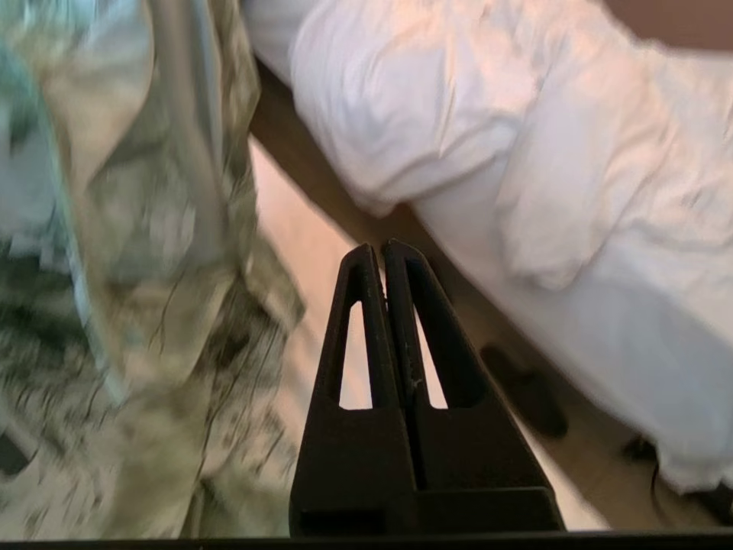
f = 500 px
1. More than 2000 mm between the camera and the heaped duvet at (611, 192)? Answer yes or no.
No.
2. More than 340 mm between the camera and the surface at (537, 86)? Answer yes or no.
Yes.
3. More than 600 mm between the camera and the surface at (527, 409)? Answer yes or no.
Yes.
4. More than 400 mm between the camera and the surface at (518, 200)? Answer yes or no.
Yes.
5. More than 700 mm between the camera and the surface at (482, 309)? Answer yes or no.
Yes.
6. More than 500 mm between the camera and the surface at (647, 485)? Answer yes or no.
Yes.
